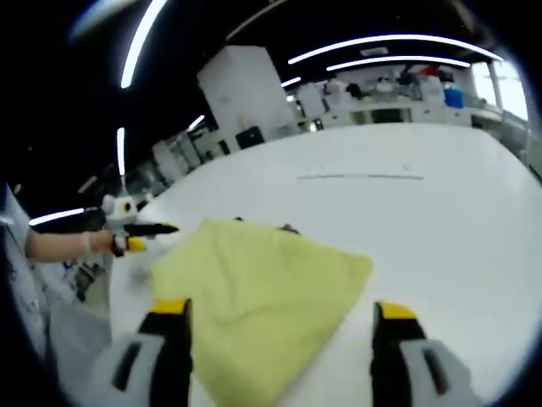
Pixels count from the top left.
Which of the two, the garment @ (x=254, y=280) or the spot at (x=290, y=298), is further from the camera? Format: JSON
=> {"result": "garment @ (x=254, y=280)"}
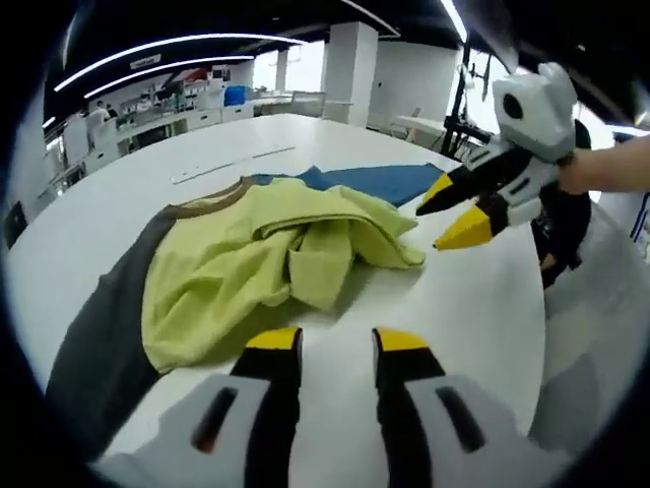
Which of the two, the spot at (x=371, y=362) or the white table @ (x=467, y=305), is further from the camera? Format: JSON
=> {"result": "white table @ (x=467, y=305)"}
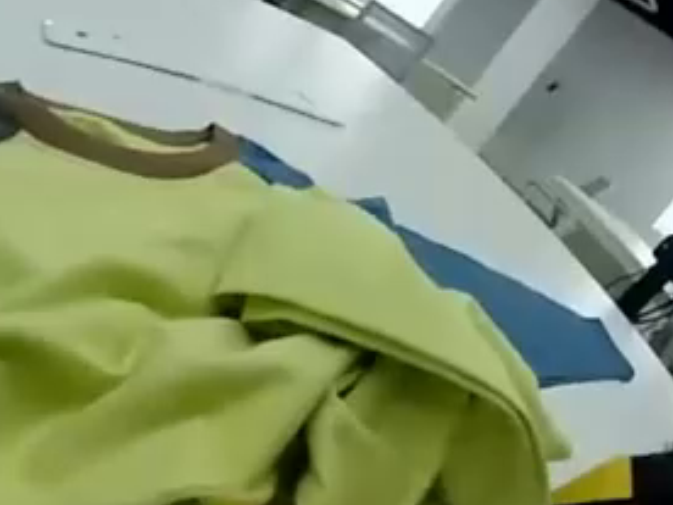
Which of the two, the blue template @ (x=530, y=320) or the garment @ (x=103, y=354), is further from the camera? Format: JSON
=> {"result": "blue template"}
